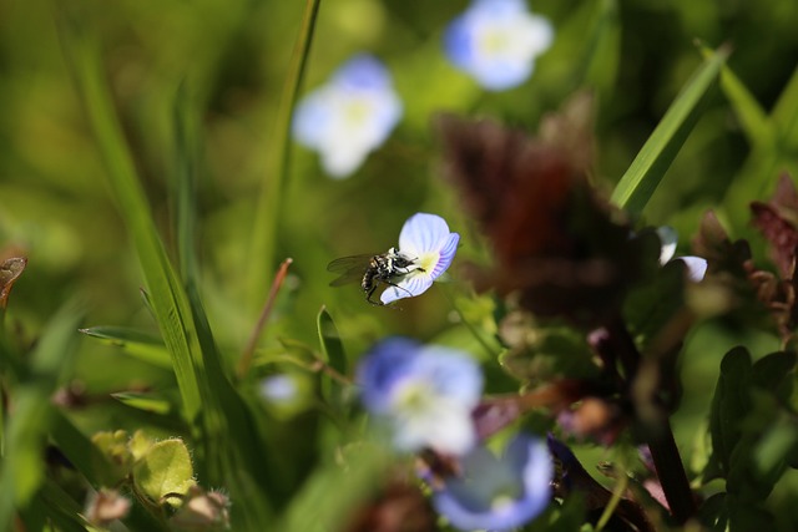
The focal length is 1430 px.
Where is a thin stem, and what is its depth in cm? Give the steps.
Position in the image: (657, 436)
Opposite edges: (615, 319), (687, 518)
Span in the image = sqrt((687 - 615)^2 + (518 - 319)^2) = 212 px
Real span ≈ 1.5 cm
Depth = focal length * real span / span in the image = 1430 * 1.5 / 212 = 10.1 cm
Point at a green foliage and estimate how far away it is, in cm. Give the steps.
Position in the image: (667, 138)
Opposite edges: (624, 207), (723, 50)
Span in the image = sqrt((723 - 624)^2 + (207 - 50)^2) = 186 px
Real span ≈ 1.5 cm
Depth = focal length * real span / span in the image = 1430 * 1.5 / 186 = 11.5 cm
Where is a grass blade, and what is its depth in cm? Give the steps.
Position in the image: (140, 223)
Opposite edges: (69, 21), (200, 432)
Span in the image = sqrt((200 - 69)^2 + (432 - 21)^2) = 431 px
Real span ≈ 3.2 cm
Depth = focal length * real span / span in the image = 1430 * 3.2 / 431 = 10.6 cm
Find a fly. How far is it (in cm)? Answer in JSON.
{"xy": [372, 270], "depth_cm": 12.8}
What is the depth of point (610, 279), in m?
0.090
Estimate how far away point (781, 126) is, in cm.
14.6
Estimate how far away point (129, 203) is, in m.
0.105
